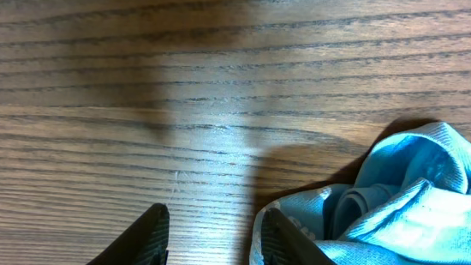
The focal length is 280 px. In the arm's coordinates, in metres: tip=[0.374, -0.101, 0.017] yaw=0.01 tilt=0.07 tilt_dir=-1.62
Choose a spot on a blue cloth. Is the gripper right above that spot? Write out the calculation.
Blue cloth: at (408, 219)
Going straight down, the gripper lands at: (215, 169)
Offset right in the picture ≈ 0.070 m
Offset up in the picture ≈ -0.004 m
Picture right, in the arm's axes = (cos(yaw), sin(yaw)) = (cos(0.01), sin(0.01)) = (1.000, 0.010)
Picture up, in the arm's axes = (-sin(yaw), cos(yaw)) = (-0.010, 1.000)
Move = offset right × picture right + offset up × picture up = 0.070 × (1.000, 0.010) + (-0.004) × (-0.010, 1.000) = (0.070, -0.003) m
Target = tip + move = (0.374, -0.101) + (0.070, -0.003) = (0.444, -0.104) m
Length of the move = √(0.070² + (-0.003)²) = 0.070 m
Lined up (within 0.02 m)? 0.070 ≥ 0.02, so no
